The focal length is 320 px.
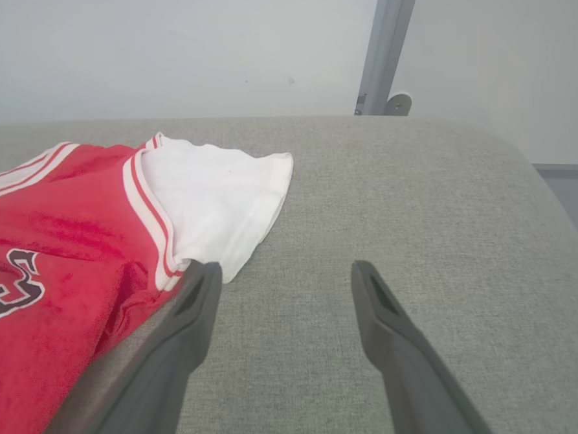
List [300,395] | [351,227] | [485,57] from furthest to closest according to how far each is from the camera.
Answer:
[485,57]
[351,227]
[300,395]

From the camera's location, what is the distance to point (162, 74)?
1.430 ft

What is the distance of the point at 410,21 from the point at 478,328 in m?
0.408

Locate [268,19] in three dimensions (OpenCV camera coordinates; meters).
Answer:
(-0.026, -0.251, 0.400)

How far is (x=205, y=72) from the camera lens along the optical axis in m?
0.441

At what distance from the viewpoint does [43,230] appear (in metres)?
0.197

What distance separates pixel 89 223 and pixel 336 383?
18.1cm

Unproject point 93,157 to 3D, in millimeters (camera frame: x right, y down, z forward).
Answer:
(-170, -51, 269)

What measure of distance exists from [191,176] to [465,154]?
0.259m

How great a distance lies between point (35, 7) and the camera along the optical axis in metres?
0.351

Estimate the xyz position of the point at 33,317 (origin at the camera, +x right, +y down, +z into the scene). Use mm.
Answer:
(-129, 51, 154)

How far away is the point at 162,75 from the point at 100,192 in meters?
0.288

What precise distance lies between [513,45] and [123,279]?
0.592 m

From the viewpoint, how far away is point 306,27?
0.414 m

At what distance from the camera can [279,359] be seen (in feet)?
0.621

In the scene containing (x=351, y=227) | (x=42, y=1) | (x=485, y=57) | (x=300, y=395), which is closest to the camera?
(x=300, y=395)

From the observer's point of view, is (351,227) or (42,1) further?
(42,1)

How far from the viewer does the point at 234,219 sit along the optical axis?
0.224 metres

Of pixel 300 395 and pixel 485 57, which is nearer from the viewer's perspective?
pixel 300 395

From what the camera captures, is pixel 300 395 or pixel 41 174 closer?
pixel 300 395

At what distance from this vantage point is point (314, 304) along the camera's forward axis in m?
0.211

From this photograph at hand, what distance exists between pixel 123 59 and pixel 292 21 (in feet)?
0.753

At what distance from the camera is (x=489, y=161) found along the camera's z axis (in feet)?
1.021
